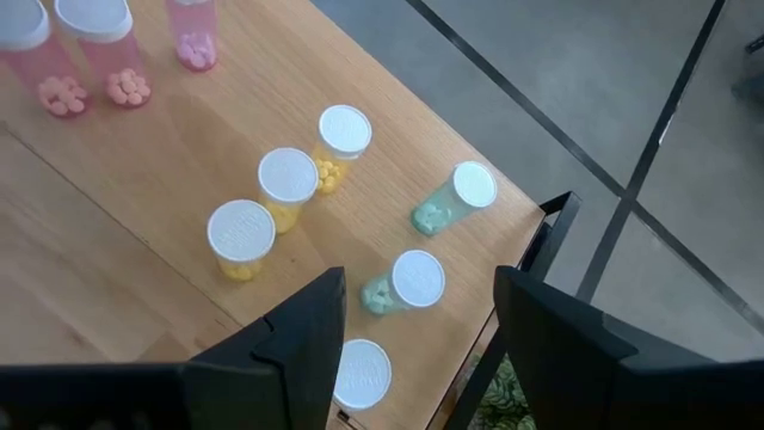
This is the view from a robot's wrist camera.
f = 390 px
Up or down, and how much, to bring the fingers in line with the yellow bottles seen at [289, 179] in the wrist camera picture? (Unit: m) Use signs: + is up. 0.011
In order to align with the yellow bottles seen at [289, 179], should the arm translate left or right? left
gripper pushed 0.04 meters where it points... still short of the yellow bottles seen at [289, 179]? yep
